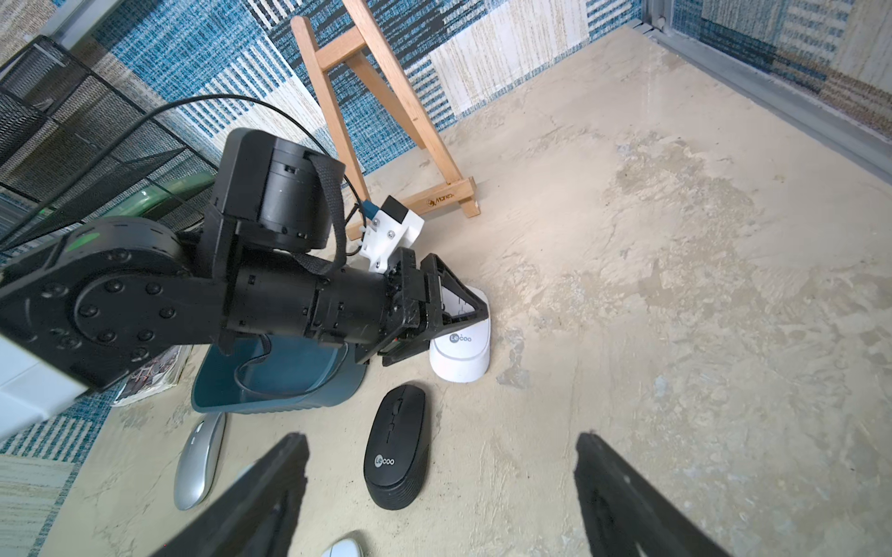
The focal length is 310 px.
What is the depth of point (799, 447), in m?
0.193
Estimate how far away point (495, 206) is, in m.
0.423
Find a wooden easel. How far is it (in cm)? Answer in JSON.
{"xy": [456, 190], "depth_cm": 38.7}
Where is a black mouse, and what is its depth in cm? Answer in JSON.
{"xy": [395, 465], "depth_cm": 27.4}
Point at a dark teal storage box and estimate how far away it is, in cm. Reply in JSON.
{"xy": [308, 370], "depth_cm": 42.1}
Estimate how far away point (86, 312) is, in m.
0.156
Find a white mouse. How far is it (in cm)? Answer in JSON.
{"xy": [196, 467], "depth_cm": 39.7}
